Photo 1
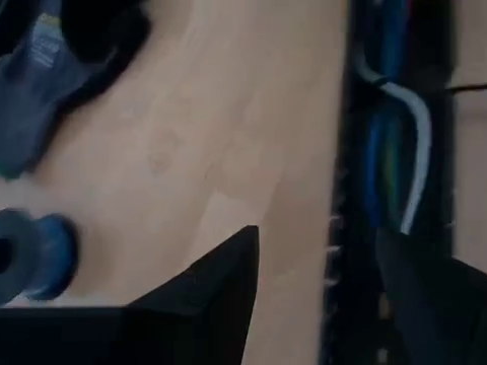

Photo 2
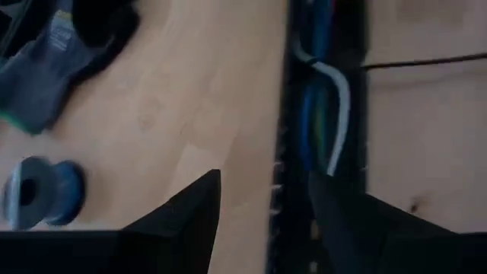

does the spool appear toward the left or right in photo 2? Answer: left
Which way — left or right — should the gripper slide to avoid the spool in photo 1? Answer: right
